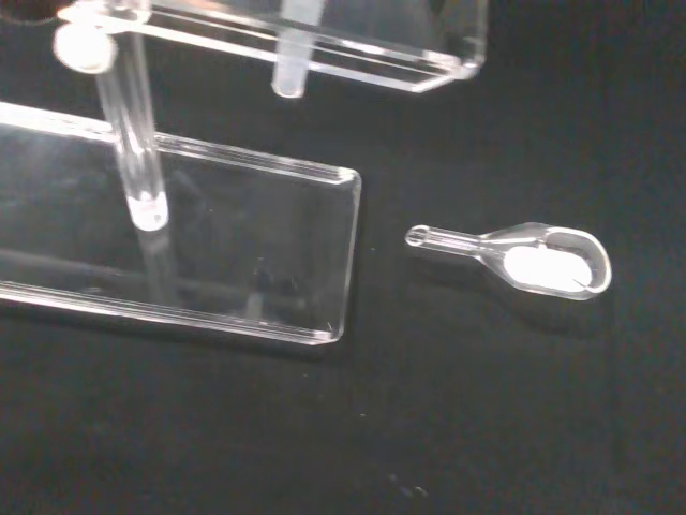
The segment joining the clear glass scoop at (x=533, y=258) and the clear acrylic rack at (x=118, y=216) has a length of 21 cm.
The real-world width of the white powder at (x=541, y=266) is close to 2 cm.
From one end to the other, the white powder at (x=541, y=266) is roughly 5 cm.
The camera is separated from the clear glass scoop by 34 cm.
